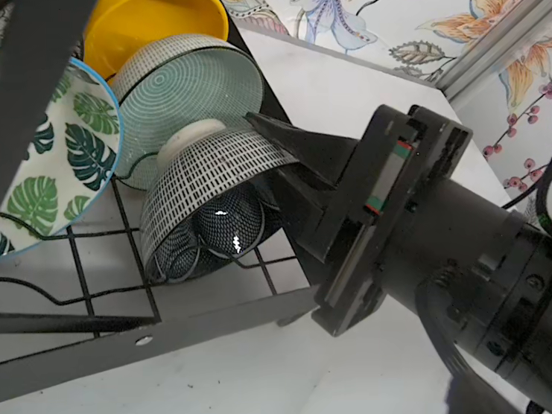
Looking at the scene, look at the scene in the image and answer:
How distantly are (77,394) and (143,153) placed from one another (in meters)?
0.127

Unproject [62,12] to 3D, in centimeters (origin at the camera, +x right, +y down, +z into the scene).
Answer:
(-3.1, -2.6, 6.6)

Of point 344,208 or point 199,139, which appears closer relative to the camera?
point 344,208

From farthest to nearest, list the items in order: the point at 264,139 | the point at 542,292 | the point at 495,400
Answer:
1. the point at 264,139
2. the point at 542,292
3. the point at 495,400

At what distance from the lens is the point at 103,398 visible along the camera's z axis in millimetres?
269

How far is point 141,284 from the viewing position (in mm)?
291

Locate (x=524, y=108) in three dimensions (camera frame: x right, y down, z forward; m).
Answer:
(0.351, -0.139, 0.770)

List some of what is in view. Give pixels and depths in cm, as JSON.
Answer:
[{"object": "blue bowl", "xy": [195, 191], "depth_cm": 24.7}]

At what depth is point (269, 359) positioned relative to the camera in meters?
0.346

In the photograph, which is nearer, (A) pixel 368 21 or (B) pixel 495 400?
(B) pixel 495 400

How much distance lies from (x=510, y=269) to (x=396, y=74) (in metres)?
0.606

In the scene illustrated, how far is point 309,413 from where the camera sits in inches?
13.55

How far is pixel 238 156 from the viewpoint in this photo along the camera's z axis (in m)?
0.253

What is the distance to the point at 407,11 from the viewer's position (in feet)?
2.307

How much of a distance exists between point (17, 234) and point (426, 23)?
2.126 feet

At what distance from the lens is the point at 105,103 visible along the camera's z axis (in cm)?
22.7

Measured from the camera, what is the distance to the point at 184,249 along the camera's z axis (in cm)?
27.9
